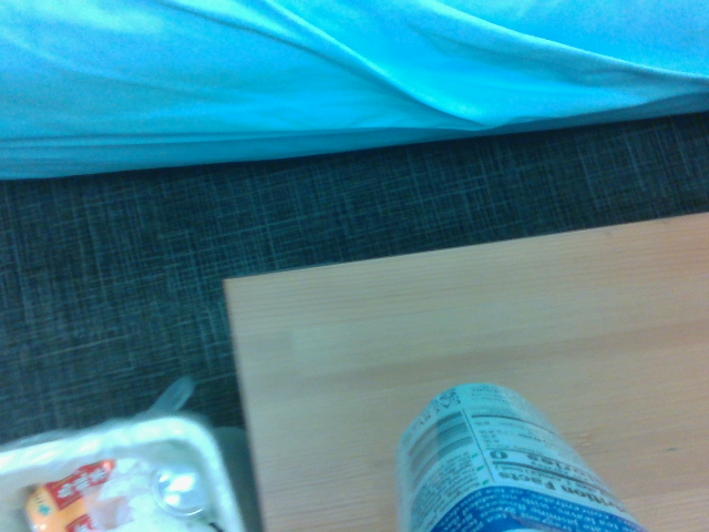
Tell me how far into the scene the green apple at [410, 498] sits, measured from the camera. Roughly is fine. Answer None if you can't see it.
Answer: None
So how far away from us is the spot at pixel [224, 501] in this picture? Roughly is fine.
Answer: Roughly 17 inches
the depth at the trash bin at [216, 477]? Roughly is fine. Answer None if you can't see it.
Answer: Roughly 17 inches
